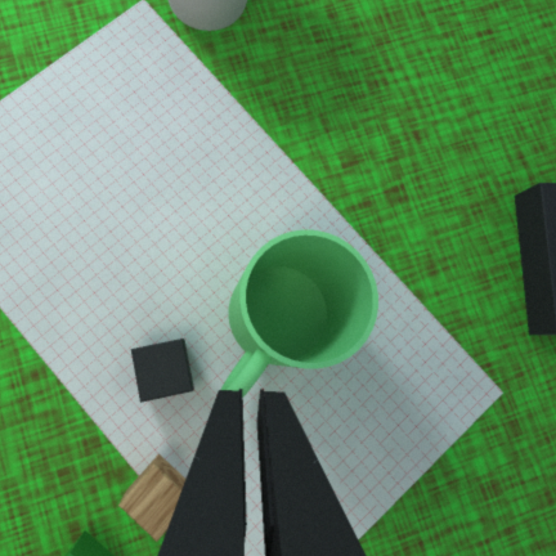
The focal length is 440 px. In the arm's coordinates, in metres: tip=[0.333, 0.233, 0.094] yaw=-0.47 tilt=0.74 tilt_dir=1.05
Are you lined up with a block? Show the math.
Block: pixel (162, 370)
Where the gripper would land if lowered vertically: (220, 377)
Gap right in the picture ≈ -0.038 m
Gap up in the picture ≈ 0.005 m
Picture right, in the arm's axes = (cos(yaw), sin(yaw)) = (cos(-0.47), sin(-0.47)) = (0.892, -0.453)
Picture up, in the arm's axes = (-sin(yaw), cos(yaw)) = (0.453, 0.892)
Move = gap right × picture right + gap up × picture up = -0.038 × (0.892, -0.453) + 0.005 × (0.453, 0.892) = (-0.032, 0.022) m
Target = tip + move = (0.333, 0.233) + (-0.032, 0.022) = (0.301, 0.255) m
Length of the move = √((-0.032)² + 0.022²) = 0.039 m
Lined up (within 0.02 m)? 0.039 ≥ 0.02, so no
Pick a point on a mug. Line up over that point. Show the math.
Mug: pixel (300, 305)
Where the gripper would land if lowered vertically: (220, 377)
Gap right in the picture ≈ 0.054 m
Gap up in the picture ≈ 0.052 m
Picture right, in the arm's axes = (cos(yaw), sin(yaw)) = (cos(-0.47), sin(-0.47)) = (0.892, -0.453)
Picture up, in the arm's axes = (-sin(yaw), cos(yaw)) = (0.453, 0.892)
Move = gap right × picture right + gap up × picture up = 0.054 × (0.892, -0.453) + 0.052 × (0.453, 0.892) = (0.072, 0.022) m
Target = tip + move = (0.333, 0.233) + (0.072, 0.022) = (0.405, 0.255) m
Length of the move = √(0.072² + 0.022²) = 0.075 m
Lined up already (within 0.02 m)? 0.075 ≥ 0.02, so no
